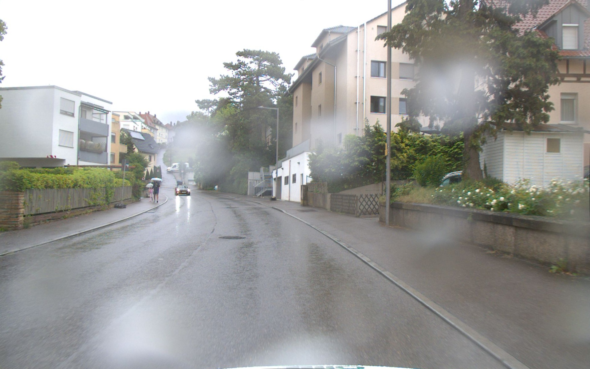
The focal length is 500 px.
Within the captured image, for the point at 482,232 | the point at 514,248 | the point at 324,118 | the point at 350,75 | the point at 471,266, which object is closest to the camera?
the point at 471,266

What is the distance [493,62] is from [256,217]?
12737mm

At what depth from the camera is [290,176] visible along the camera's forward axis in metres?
42.8

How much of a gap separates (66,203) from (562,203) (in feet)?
56.9

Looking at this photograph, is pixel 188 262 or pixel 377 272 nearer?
pixel 377 272

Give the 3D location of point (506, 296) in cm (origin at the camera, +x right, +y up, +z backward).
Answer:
(273, -144, -656)

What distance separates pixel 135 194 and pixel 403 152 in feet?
70.2

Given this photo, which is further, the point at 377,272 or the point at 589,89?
the point at 589,89

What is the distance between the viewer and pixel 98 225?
17.8 metres

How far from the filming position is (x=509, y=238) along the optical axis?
9.89 meters

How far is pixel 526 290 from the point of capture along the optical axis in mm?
6805

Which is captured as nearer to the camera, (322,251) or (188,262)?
(188,262)

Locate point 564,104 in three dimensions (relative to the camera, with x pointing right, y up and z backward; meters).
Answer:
(12.53, 3.47, -23.48)

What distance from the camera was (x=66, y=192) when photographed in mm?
19261

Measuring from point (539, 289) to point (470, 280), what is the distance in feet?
3.63

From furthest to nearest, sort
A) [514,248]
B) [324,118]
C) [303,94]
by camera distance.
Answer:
[303,94] → [324,118] → [514,248]

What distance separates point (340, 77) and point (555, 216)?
34.8 m

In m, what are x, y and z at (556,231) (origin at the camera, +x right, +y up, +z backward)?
(4.30, -0.80, -8.32)

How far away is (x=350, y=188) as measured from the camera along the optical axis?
2763 centimetres

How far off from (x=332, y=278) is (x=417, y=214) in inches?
292

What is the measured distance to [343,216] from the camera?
2281cm

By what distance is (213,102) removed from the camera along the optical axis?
70.9 m

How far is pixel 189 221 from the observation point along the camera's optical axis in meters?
20.7
